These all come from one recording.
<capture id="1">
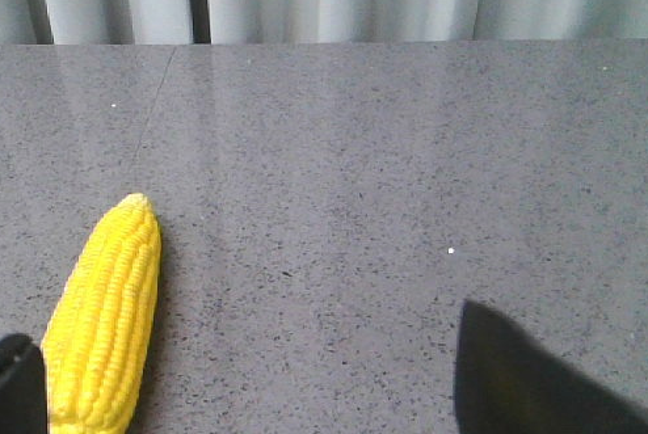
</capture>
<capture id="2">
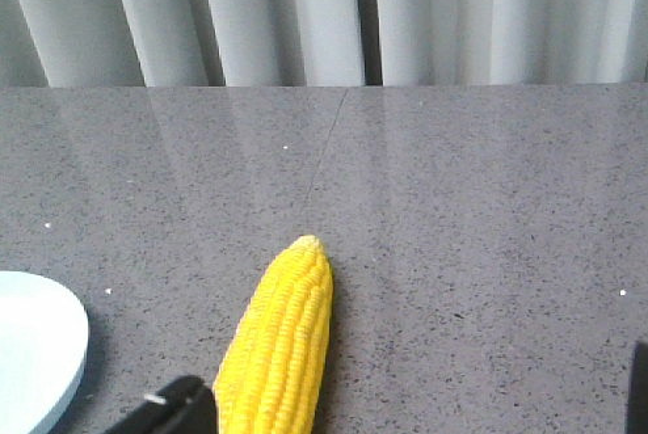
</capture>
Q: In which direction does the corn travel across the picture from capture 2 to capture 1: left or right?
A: left
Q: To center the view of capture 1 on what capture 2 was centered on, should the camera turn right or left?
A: left
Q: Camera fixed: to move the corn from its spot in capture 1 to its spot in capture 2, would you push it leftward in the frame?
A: no
